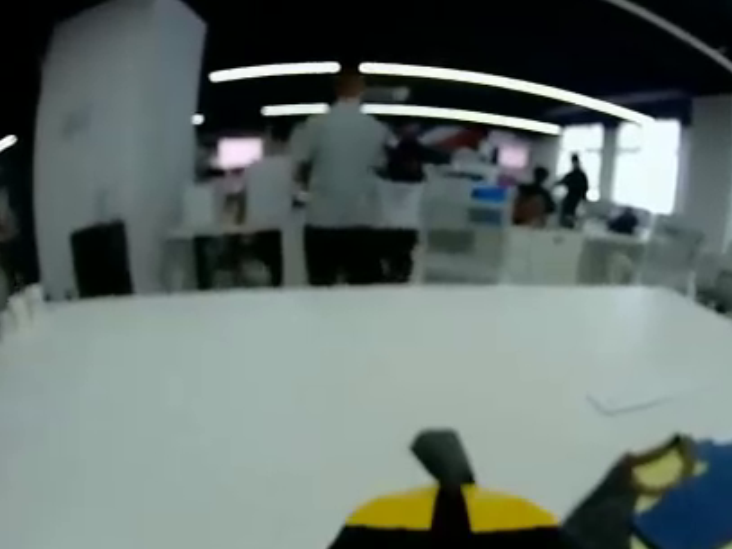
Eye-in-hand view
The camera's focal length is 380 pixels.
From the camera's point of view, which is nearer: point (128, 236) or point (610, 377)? Point (610, 377).
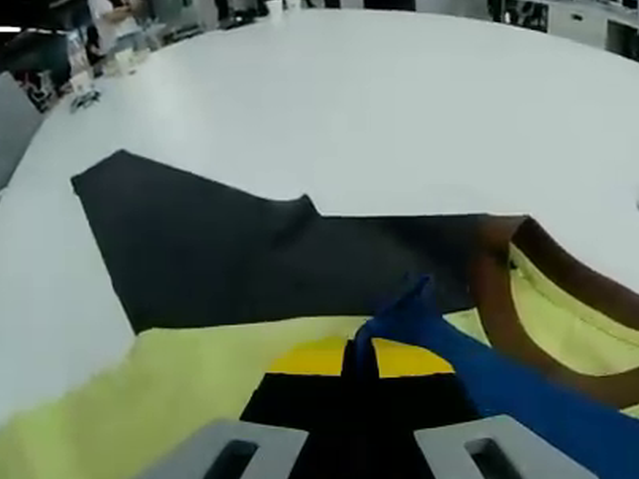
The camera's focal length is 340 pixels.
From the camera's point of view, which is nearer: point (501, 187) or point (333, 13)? Point (501, 187).
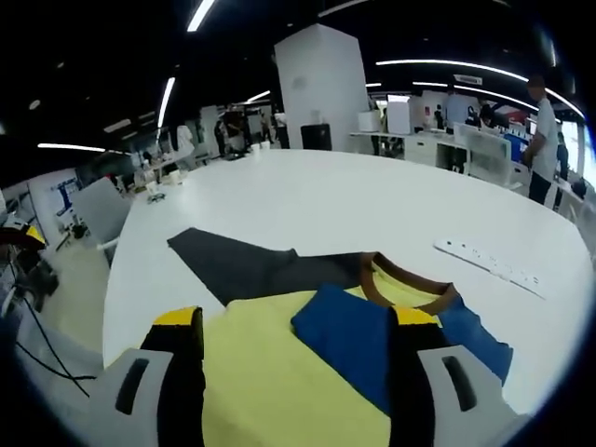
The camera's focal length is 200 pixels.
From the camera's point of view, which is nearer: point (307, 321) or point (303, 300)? Point (307, 321).
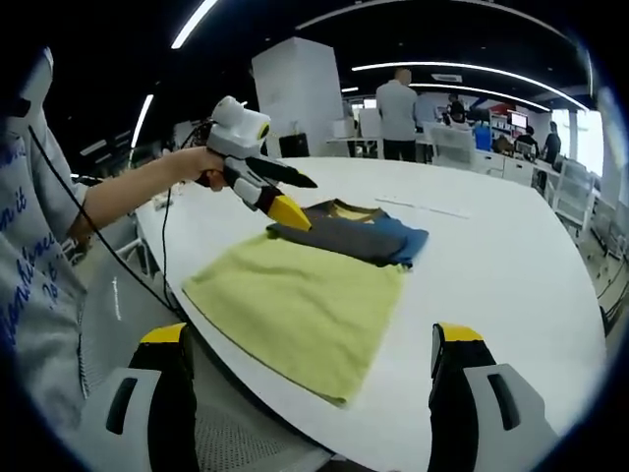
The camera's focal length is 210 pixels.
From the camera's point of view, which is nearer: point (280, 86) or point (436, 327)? Point (436, 327).
